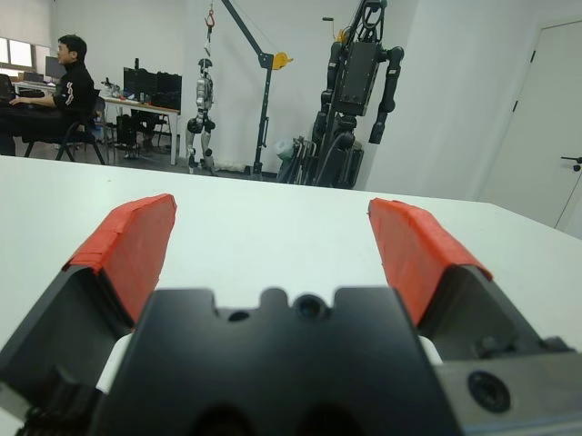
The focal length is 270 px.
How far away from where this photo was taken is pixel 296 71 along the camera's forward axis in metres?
2.76

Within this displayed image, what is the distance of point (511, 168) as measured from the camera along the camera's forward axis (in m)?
2.55

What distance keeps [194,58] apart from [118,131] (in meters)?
1.24

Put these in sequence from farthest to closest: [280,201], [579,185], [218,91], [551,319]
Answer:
[218,91]
[579,185]
[280,201]
[551,319]

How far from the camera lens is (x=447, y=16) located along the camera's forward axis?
2306 mm

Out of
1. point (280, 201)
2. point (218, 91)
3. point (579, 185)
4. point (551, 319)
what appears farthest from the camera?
point (218, 91)

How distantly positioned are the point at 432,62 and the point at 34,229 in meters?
3.11

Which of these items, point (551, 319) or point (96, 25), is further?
point (96, 25)

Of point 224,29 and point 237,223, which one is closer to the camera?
point 237,223

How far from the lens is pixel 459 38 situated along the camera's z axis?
93.43 inches

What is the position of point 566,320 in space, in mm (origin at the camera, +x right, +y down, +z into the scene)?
(360, 113, 323)

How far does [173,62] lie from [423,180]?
311.9 cm

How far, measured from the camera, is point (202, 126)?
8.335 feet

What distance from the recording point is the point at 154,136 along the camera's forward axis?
329.8cm

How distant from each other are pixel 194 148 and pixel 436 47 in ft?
7.76

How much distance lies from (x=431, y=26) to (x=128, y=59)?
317.2 cm

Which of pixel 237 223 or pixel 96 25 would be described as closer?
pixel 237 223

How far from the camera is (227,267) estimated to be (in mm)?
284

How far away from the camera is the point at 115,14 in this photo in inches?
117.98

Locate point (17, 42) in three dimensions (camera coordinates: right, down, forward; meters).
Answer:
(-2.999, -2.184, 3.055)

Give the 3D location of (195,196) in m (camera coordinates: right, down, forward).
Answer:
(-0.135, -0.055, 0.471)

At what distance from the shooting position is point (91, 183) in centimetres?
44.4

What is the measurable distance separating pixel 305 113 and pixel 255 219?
9.193 feet
